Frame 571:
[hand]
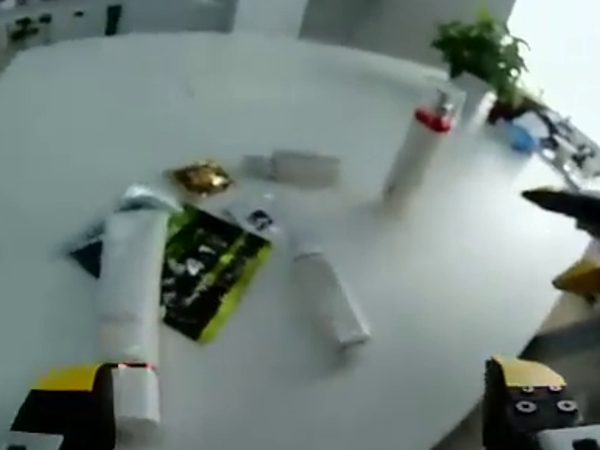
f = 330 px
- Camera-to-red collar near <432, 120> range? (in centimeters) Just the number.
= 30.7
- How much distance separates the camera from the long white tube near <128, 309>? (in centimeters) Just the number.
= 18.8
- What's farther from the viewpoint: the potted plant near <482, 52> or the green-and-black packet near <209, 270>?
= potted plant
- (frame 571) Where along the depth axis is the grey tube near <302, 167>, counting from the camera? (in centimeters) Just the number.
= 37.8
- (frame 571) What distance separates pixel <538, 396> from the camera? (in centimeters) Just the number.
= 7.2
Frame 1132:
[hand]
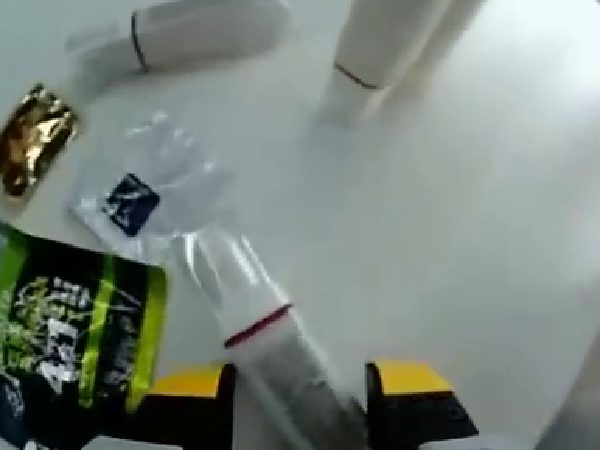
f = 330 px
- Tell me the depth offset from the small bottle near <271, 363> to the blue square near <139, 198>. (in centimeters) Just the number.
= 3.4
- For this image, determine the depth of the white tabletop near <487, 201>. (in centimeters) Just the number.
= 16.1
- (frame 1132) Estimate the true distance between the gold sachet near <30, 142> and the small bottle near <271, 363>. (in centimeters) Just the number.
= 16.9
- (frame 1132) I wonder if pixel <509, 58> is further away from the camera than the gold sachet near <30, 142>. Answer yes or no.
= Yes
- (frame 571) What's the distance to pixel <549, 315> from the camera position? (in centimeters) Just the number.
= 32.2
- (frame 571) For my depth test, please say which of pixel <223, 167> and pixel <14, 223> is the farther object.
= pixel <223, 167>
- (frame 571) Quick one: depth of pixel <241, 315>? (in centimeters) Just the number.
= 24.1
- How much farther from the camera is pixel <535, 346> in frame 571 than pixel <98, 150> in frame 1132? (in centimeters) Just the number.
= 14.4
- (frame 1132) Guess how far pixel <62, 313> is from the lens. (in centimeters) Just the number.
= 11.5
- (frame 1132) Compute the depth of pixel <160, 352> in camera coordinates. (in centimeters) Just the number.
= 12.0
